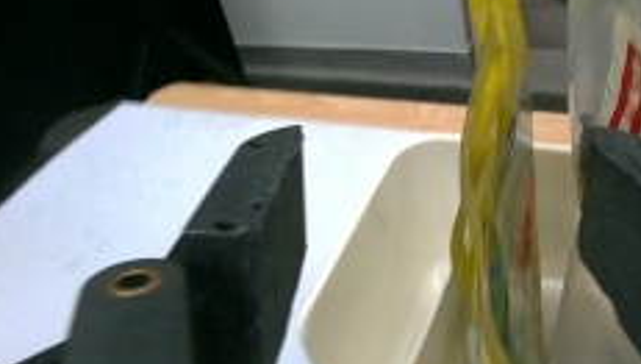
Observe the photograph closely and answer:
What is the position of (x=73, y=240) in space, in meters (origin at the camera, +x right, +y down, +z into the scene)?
(-0.178, 0.041, 0.469)

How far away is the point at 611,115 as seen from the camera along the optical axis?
6.97 inches

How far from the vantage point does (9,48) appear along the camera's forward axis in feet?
4.85

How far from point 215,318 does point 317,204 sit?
13.84 inches

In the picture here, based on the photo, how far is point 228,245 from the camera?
0.07 m

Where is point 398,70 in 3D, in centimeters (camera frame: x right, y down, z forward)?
(22.1, -31.3, 166.9)

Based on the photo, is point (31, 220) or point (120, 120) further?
point (120, 120)

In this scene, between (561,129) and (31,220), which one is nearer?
(561,129)

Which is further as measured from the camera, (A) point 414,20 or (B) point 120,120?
(A) point 414,20

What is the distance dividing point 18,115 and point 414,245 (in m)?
1.49

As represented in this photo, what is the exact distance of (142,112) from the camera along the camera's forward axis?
1.927 feet

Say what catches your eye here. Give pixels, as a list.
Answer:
- yellow squeeze pouch (492,204)

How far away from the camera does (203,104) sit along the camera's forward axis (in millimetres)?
599

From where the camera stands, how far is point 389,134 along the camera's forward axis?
0.46m

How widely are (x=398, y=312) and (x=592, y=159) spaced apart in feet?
0.73

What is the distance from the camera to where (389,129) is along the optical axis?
0.47 meters

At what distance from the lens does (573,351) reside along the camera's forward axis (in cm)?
29.1

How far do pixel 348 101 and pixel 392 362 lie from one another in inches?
11.45
